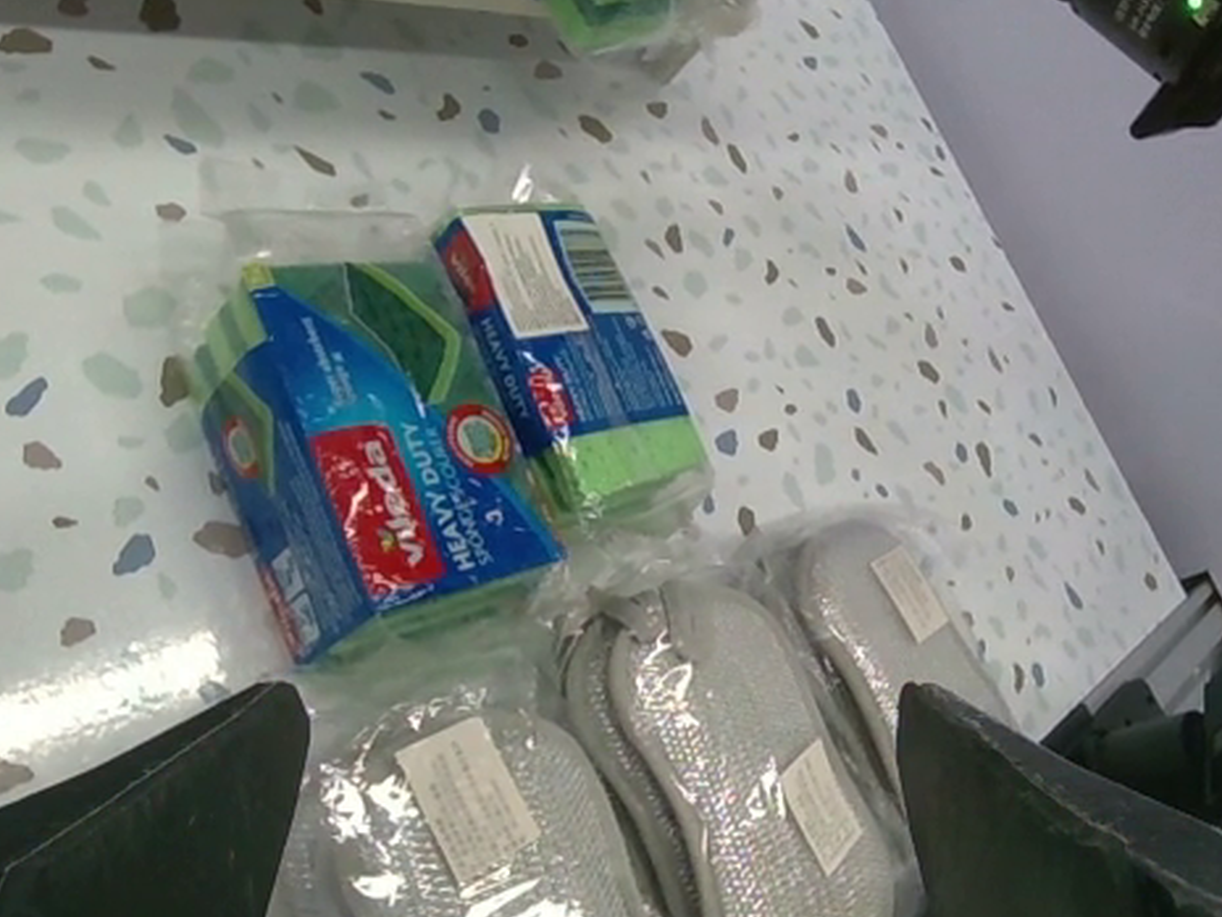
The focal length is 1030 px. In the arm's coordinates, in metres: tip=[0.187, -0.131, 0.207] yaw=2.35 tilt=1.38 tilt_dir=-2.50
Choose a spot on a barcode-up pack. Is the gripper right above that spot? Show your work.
Barcode-up pack: at (587, 387)
Where the gripper would land: (200, 880)
Error right in the picture ≈ 0.082 m
Error up in the picture ≈ 0.169 m
Picture right, in the arm's axes = (cos(yaw), sin(yaw)) = (cos(2.35), sin(2.35)) = (-0.703, 0.711)
Picture up, in the arm's axes = (-sin(yaw), cos(yaw)) = (-0.711, -0.703)
Move = error right × picture right + error up × picture up = 0.082 × (-0.703, 0.711) + 0.169 × (-0.711, -0.703) = (-0.178, -0.061) m
New position = tip + move = (0.187, -0.131) + (-0.178, -0.061) = (0.009, -0.192) m
Length of the move = √((-0.178)² + (-0.061)²) = 0.188 m
Lined up (within 0.02 m)? 0.188 ≥ 0.02, so no
